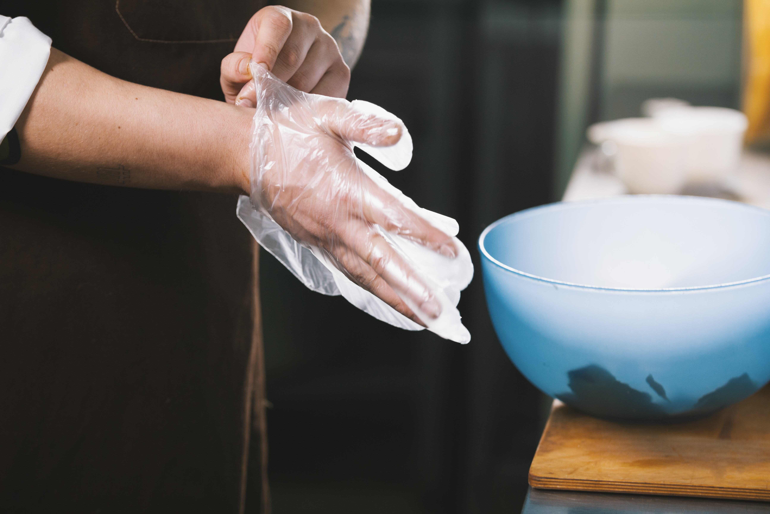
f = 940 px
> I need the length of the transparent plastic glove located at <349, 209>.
25.0 centimetres
